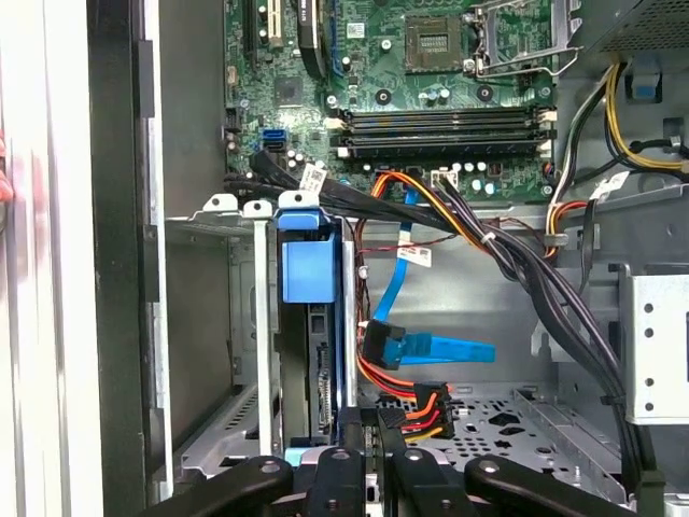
Depth check: which is nearer the camera, pixel (201, 455) or pixel (98, 287)? -> pixel (98, 287)
Does the blue bracket at (307, 270) sit beyond the 8 centimeters mark from the camera? Answer yes or no. -> yes
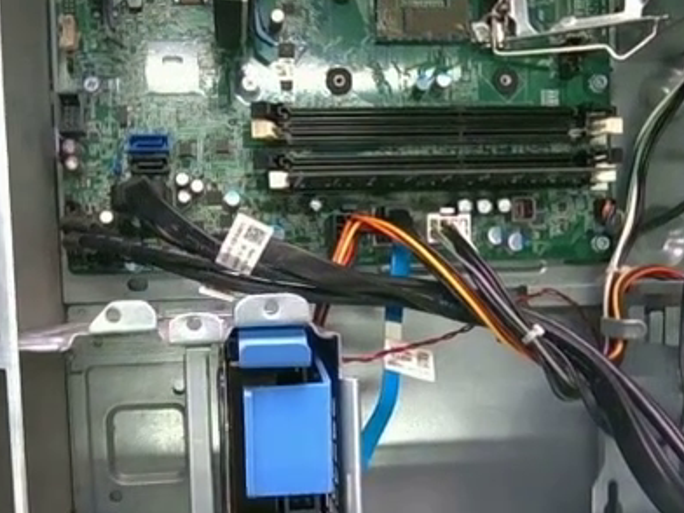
Depth check: which is nearer the camera, the disk at (285, 423) or the metal drive cage at (142, 458)? -> the disk
Does pixel (379, 147) sit beyond the 20 centimeters mark from the camera? Answer yes or no. -> yes
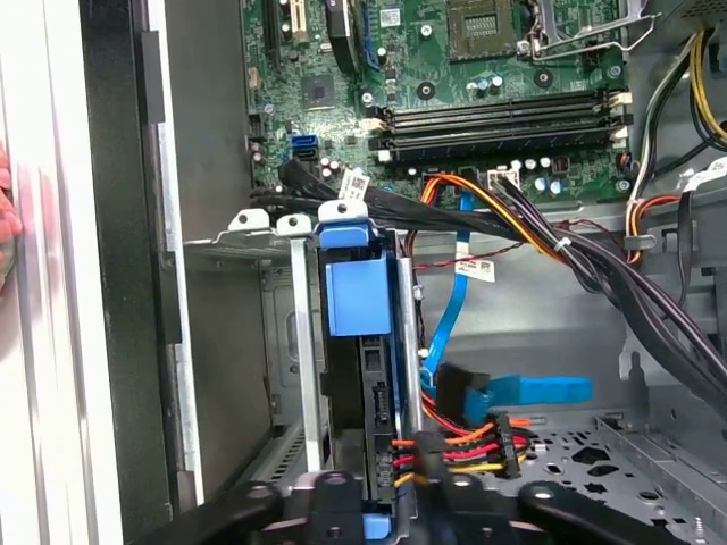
Depth check: which is nearer the camera, pixel (294, 224) or pixel (99, 344)? -> pixel (294, 224)
Does the seated disk at (358, 296) sit beyond the 10 centimeters mark from the camera? Answer yes or no. -> yes
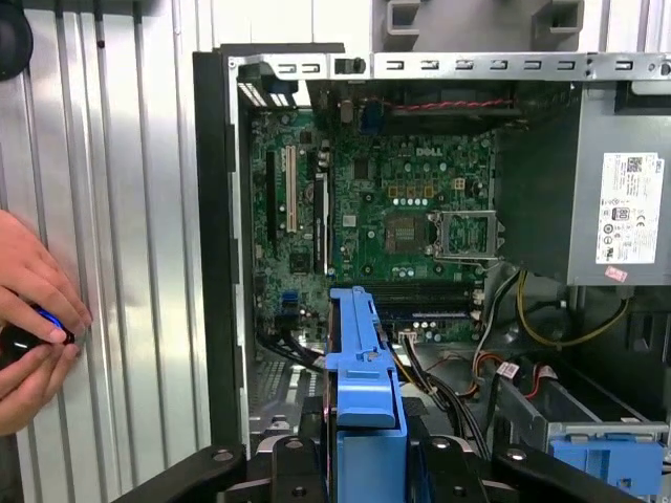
Depth check: which is nearer the camera, pixel (383, 468) or the blue latch at (602, 455)? -> pixel (383, 468)
Does pixel (202, 483) sit beyond the 18 centimeters mark from the camera? Answer yes or no. -> no
